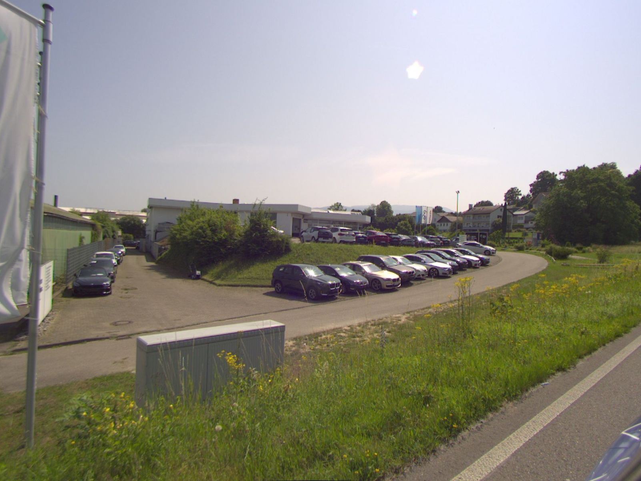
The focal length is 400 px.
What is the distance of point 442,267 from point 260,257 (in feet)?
44.4

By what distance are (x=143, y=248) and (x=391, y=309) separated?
59791 millimetres

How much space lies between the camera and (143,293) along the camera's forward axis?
21869mm

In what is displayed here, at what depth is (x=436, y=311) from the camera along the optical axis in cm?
1715

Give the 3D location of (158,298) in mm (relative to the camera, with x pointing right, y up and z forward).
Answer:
(-8426, -2885, 20659)

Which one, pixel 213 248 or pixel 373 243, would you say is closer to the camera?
pixel 213 248

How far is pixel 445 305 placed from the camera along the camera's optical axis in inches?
743

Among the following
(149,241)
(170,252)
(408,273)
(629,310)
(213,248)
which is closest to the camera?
(629,310)

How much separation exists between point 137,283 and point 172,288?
346 centimetres

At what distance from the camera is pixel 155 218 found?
6393 cm

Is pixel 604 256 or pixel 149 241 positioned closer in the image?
pixel 604 256

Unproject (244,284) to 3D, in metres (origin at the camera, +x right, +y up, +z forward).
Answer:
(-4.83, -2.69, 25.28)

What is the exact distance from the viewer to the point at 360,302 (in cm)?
2024

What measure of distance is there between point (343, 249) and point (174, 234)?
1685 centimetres

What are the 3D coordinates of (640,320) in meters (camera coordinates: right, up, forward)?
(5.68, -1.36, 7.16)

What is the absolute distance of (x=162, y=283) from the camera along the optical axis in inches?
1042

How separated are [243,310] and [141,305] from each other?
4.94 m

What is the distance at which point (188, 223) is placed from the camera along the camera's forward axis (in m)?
36.1

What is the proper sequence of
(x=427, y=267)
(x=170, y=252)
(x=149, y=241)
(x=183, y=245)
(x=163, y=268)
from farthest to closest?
(x=149, y=241) > (x=170, y=252) > (x=163, y=268) > (x=183, y=245) > (x=427, y=267)

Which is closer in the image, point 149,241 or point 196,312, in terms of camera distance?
point 196,312

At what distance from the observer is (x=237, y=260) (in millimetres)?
29926

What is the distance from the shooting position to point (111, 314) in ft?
54.2

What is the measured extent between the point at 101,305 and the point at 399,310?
44.8 feet
